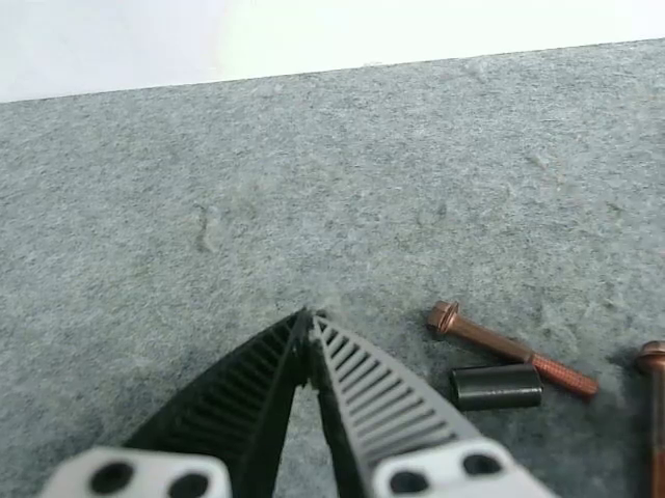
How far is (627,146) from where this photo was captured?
309mm

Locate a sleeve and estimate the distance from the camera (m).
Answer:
[496,386], 0.188 m

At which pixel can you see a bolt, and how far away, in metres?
[509,349], 0.204 metres

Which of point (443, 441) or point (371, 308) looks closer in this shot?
point (443, 441)

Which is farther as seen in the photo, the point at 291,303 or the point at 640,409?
the point at 291,303

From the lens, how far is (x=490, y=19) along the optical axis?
0.40 m

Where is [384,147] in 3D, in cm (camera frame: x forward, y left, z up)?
(33.4, -3.7, 7.3)

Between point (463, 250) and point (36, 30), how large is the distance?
0.39m

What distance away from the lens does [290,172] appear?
1.060ft

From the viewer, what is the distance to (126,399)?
214 mm

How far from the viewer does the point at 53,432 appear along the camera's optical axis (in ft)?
0.68

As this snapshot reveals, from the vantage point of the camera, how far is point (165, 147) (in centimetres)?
35.8

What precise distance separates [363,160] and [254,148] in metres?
0.08

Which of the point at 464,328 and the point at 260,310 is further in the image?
the point at 260,310

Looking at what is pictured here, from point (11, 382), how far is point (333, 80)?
32.0cm

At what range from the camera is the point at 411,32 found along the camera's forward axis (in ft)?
1.33

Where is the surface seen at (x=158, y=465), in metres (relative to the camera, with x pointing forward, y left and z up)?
(0.073, 0.027, -0.034)

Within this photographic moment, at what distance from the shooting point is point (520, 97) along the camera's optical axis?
0.36 meters

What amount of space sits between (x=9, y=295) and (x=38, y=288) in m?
0.02
